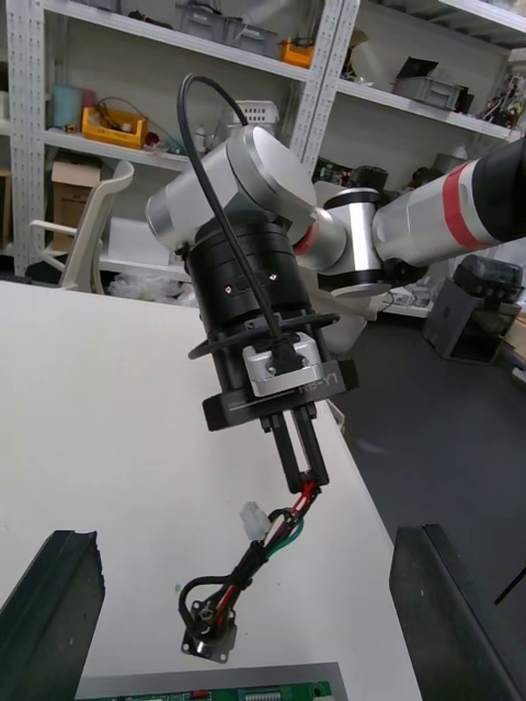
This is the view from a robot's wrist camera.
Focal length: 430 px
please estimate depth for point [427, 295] around 3.610 metres
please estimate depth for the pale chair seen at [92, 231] around 1.161 metres
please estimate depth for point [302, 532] around 0.561 metres
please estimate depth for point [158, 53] around 2.575 metres
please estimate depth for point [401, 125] around 3.064 metres
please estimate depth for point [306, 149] around 2.745 metres
